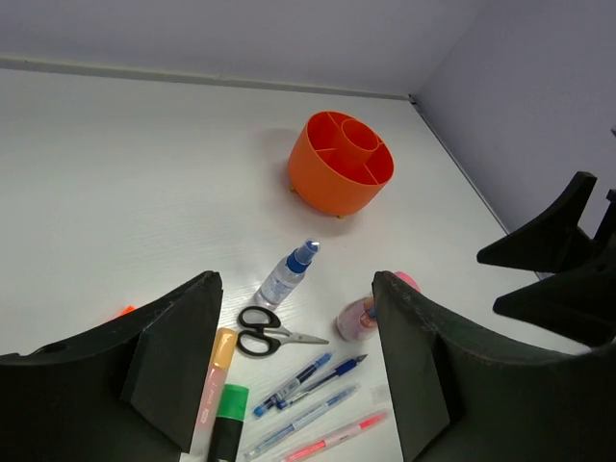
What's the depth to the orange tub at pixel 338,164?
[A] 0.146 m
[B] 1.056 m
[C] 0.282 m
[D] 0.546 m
D

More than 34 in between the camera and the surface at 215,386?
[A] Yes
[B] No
B

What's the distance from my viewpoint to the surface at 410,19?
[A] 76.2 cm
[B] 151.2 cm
A

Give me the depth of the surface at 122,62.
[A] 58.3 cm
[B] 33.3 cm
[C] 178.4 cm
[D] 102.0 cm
A

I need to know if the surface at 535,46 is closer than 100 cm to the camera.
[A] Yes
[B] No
A

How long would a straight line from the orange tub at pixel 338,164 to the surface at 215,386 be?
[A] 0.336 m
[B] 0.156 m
A

